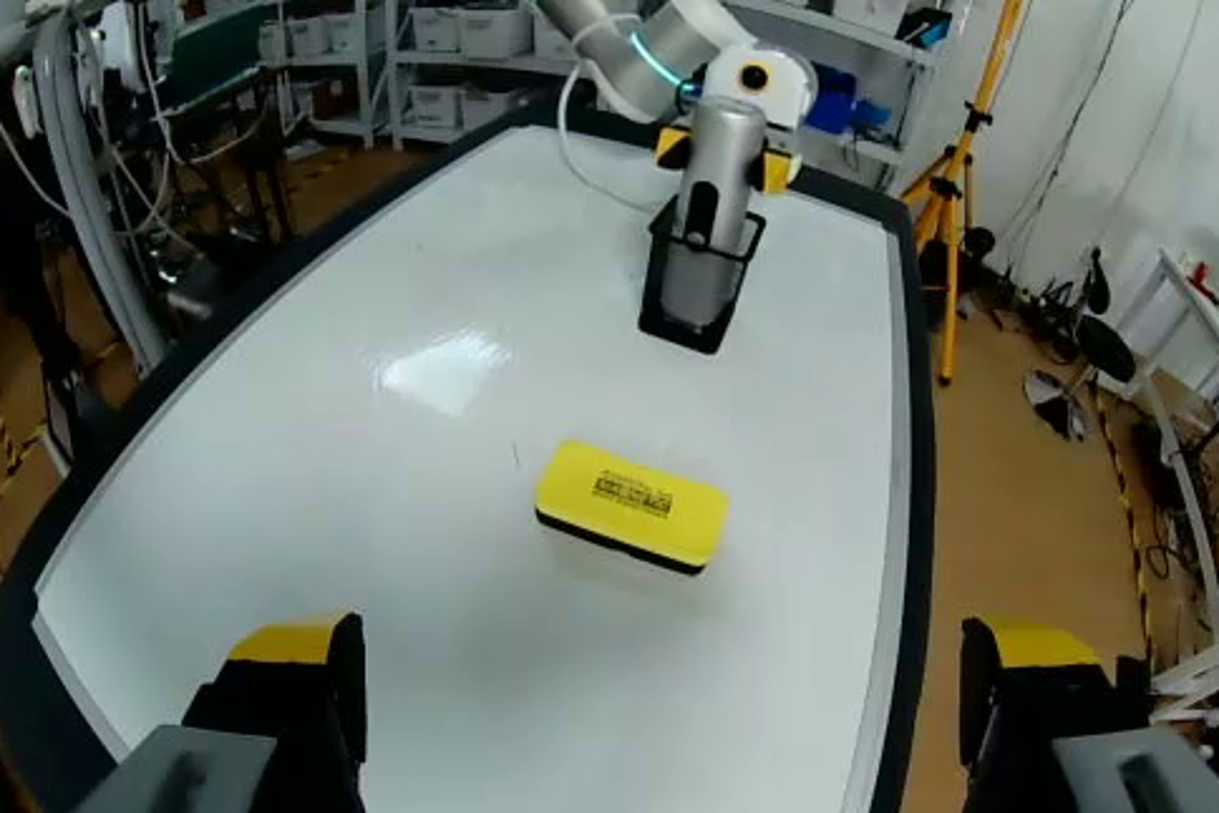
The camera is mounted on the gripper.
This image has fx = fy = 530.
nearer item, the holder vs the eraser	The eraser.
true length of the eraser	109 mm.
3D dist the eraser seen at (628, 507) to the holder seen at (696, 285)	178 mm.
